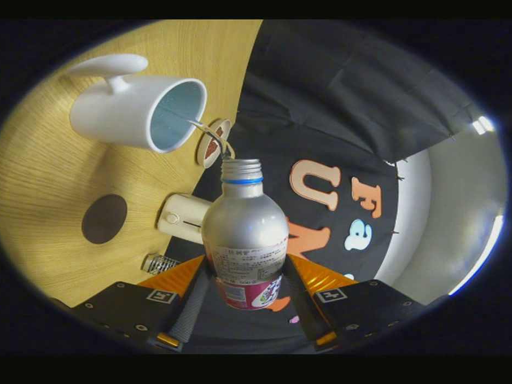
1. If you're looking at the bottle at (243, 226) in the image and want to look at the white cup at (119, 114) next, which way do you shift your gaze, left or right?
left
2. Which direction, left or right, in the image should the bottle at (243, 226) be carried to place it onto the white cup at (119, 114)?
left
